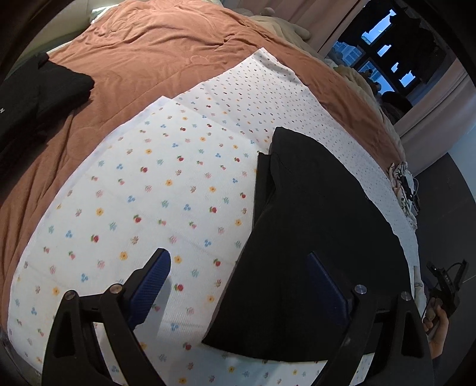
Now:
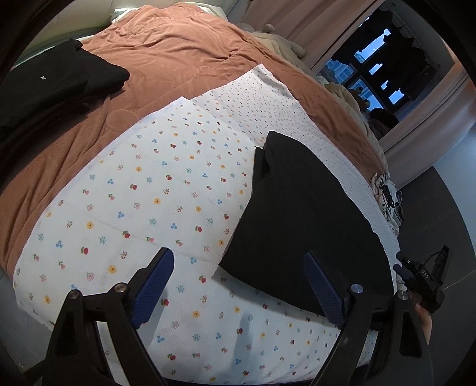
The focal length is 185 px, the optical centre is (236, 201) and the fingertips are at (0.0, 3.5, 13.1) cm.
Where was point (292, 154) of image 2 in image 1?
[303, 152]
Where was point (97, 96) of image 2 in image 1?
[56, 117]
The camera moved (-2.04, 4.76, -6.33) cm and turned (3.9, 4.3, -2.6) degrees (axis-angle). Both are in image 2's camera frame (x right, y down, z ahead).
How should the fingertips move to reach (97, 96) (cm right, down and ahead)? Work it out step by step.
Same point in image 1: (56, 117)
Lens distortion: too large to triangulate
Depth ~ 17.0 cm
Right of the camera ~ -19.5 cm
Down from the camera ~ -14.6 cm
From the fingertips = (right, down, depth) - fingertips = (-19.5, -14.6, 17.0) - (0.0, 3.5, 13.1) = (-19.5, -18.1, 3.9) cm
Between the fingers? no
